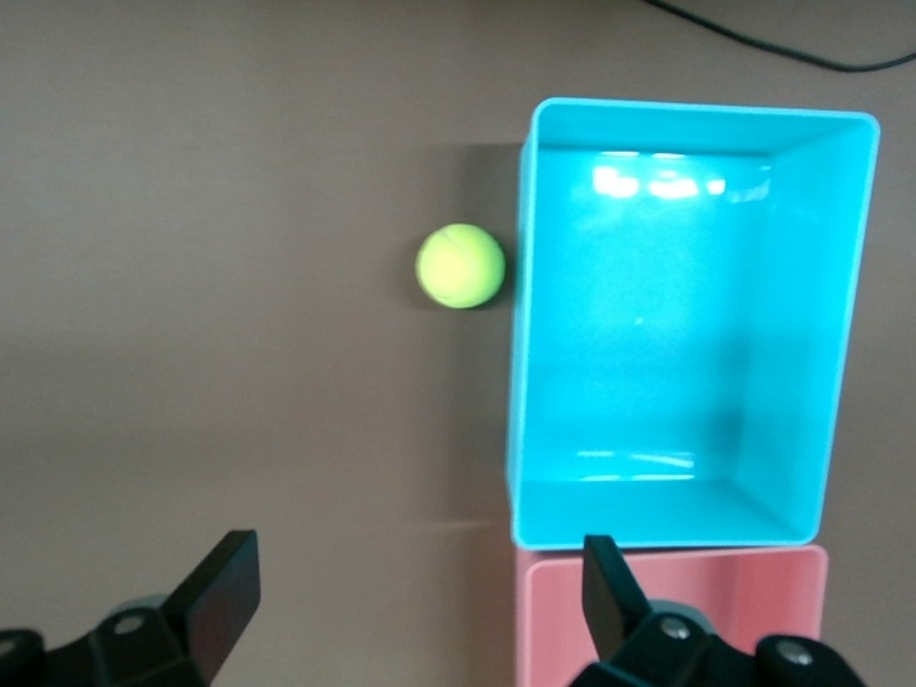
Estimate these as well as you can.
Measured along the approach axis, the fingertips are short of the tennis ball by 272 millimeters.
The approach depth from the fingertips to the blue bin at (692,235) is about 334 millimeters.
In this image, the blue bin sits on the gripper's right.
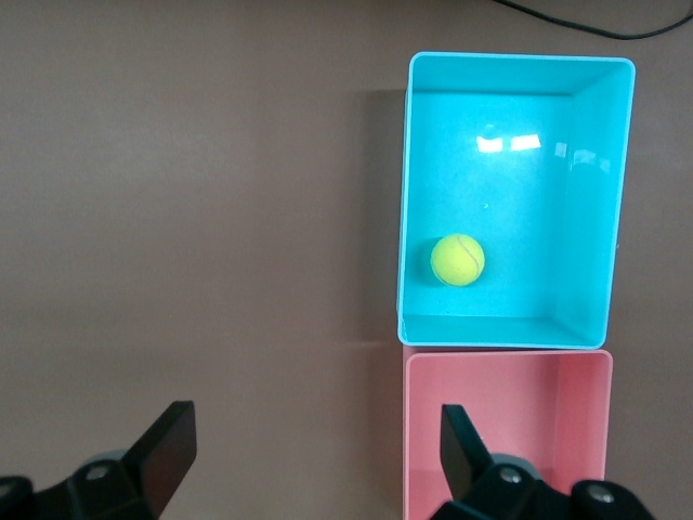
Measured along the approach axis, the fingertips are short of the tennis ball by 344 millimeters.
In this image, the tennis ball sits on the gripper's right.
